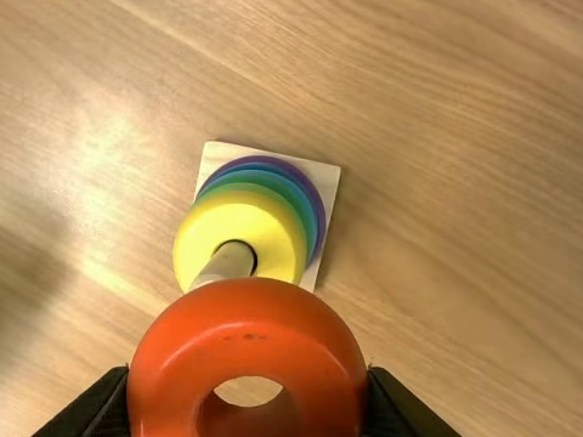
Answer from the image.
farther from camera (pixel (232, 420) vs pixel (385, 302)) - Pixel (385, 302)
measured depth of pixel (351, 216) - 12 inches
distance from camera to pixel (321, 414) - 3 inches
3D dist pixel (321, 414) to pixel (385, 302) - 10 inches
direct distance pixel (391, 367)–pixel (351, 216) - 4 inches
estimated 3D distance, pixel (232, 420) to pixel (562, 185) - 11 inches
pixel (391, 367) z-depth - 13 inches
